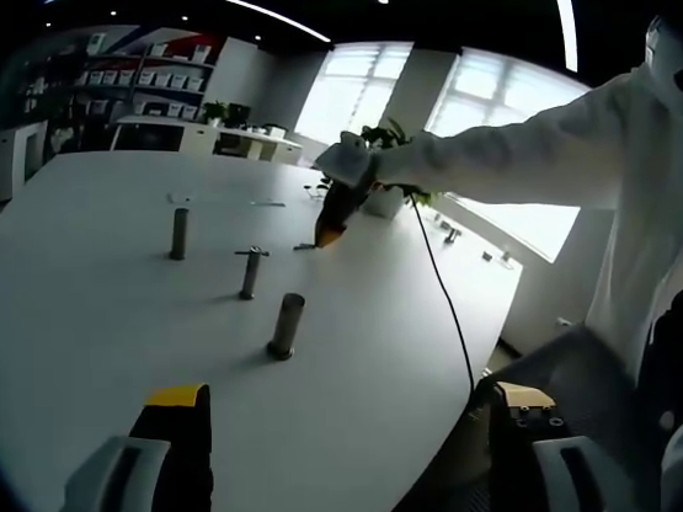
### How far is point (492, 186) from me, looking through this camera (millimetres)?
I'd estimate 290 mm.

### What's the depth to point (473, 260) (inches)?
Approximately 37.6 in.

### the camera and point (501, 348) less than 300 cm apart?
yes

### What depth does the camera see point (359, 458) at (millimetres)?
160 mm or so.

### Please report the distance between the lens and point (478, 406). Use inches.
I'd say 10.1 in.

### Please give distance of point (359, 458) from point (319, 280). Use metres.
Around 0.265 m, point to point.

